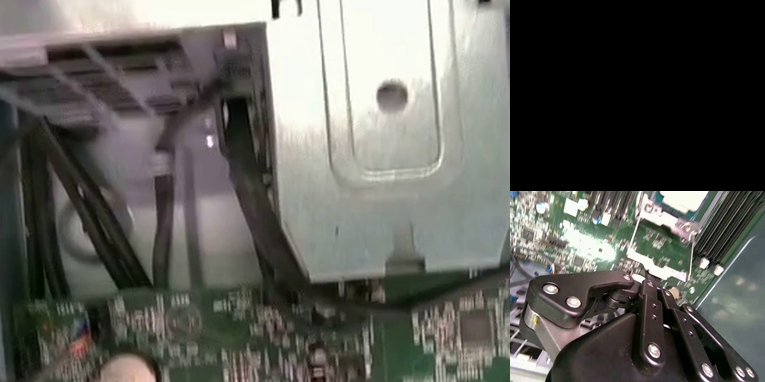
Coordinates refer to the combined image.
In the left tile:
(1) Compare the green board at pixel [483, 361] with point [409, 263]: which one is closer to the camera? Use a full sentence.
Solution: Between the green board at pixel [483, 361] and point [409, 263], the one closer to the camera is point [409, 263].
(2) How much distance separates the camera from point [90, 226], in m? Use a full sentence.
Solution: From the lens, point [90, 226] is about 0.201 m away.
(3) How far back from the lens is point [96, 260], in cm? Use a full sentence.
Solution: Point [96, 260] appears at a camera distance of 20.9 cm.
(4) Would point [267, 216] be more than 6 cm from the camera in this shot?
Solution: yes
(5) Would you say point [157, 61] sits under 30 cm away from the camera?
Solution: yes
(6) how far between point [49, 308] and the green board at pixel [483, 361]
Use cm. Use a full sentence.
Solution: Measured in 3D, the distance from point [49, 308] to the green board at pixel [483, 361] is 15.5 cm.
